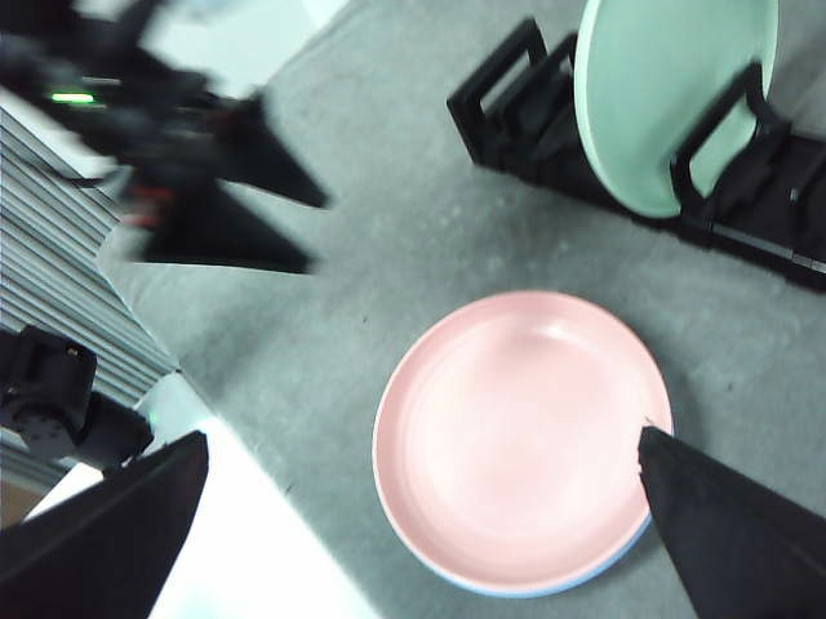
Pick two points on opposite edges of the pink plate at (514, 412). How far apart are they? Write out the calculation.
True size ≈ 20.5 cm
Edge pixels: (480, 591), (557, 294)
Size in the image = √((557 - 480)² + (591 - 294)²) = 307 px
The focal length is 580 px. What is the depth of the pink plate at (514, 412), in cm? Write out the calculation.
Distance from the camera = focal length · true size / size in the image = 580 · 20.5 / 307 = 38.7 cm
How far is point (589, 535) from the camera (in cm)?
34.9
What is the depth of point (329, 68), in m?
0.82
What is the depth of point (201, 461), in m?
0.12
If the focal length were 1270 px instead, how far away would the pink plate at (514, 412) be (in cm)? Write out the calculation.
Distance from the camera = focal length · true size / size in the image = 1270 · 20.5 / 307 = 84.8 cm
